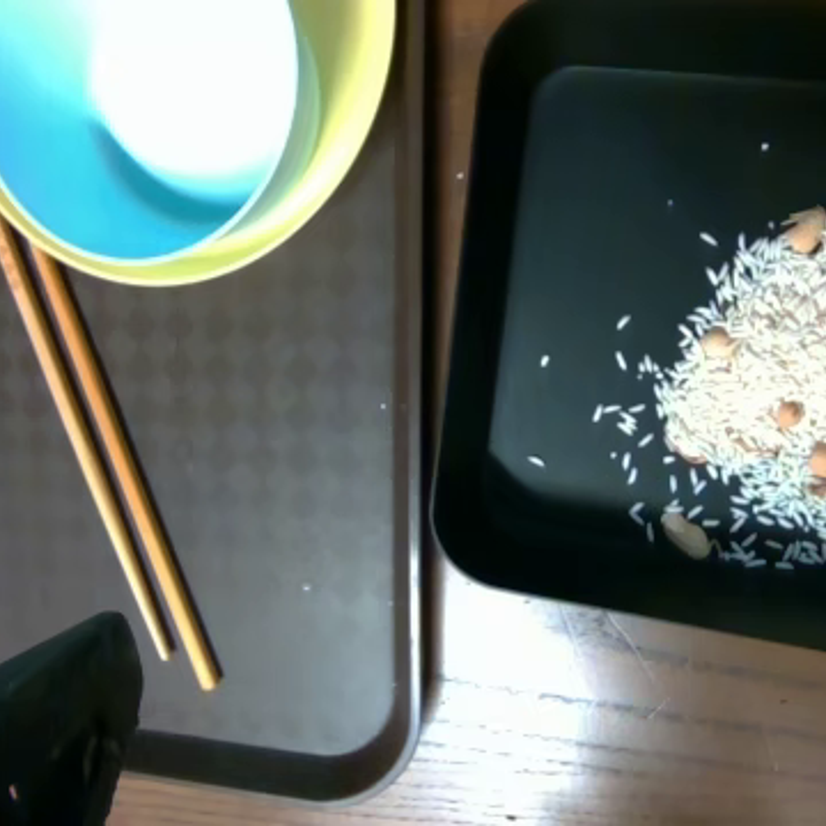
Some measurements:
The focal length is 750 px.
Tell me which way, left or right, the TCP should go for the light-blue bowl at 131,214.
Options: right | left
left

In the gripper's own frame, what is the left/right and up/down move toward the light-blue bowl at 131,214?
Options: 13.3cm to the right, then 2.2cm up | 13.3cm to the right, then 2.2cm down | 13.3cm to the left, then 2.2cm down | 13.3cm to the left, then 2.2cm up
13.3cm to the left, then 2.2cm up

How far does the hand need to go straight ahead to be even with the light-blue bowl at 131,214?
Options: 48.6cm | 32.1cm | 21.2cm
21.2cm

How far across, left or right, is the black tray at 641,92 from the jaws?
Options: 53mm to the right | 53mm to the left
53mm to the right

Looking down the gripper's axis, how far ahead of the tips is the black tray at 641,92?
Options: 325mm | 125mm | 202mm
202mm

